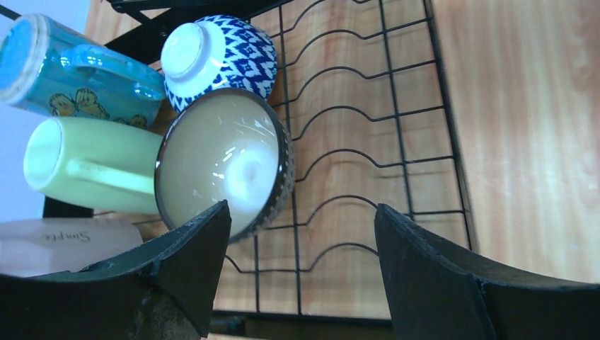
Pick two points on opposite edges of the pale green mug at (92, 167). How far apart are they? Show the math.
Physical span: about 7.2 cm
Edge pixels: (88, 206), (98, 119)
Span in pixels = sqrt((98 - 88)^2 + (206 - 119)^2) = 88 px
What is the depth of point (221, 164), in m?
0.251
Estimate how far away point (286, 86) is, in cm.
29.3
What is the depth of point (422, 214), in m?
0.222
